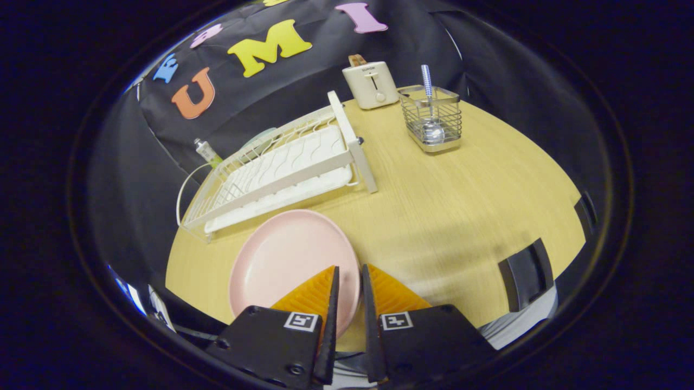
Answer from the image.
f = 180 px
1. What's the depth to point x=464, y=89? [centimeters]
Depth: 59 centimeters.
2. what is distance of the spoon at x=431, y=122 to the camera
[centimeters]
I'd estimate 22 centimeters.
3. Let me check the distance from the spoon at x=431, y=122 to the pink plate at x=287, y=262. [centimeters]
Roughly 31 centimeters.
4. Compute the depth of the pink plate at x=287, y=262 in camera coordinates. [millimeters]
About 194 millimeters from the camera.
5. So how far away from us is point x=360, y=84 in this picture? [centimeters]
Roughly 36 centimeters.
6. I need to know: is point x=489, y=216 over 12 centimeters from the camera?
Yes.
